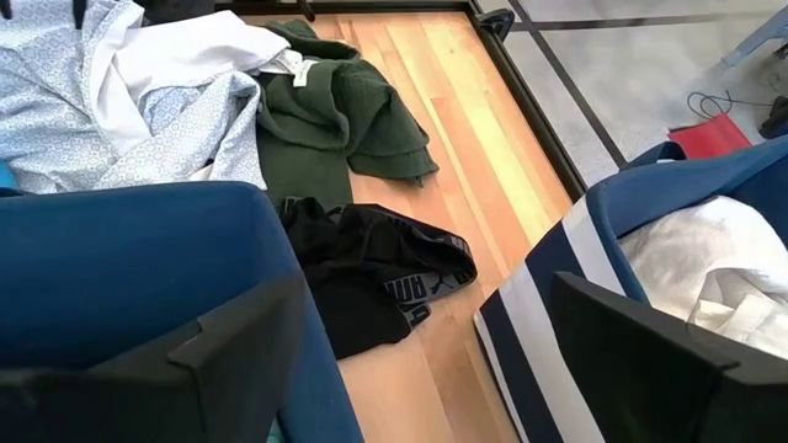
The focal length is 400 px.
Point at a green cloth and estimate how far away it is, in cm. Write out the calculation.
Position in the image: (335, 123)
Edges: (258, 128), (394, 88)
Size in pixels = sqrt((394 - 258)^2 + (128 - 88)^2) = 142 px
True size: about 16.2 cm
Depth = focal length * true size / size in pixels = 400 * 16.2 / 142 = 45.6 cm
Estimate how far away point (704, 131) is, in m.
2.054
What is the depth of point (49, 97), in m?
0.360
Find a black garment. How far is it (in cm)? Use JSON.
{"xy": [384, 262], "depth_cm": 42.8}
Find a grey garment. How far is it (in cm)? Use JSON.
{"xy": [62, 155], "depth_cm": 37.0}
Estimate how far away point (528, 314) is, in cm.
33.8
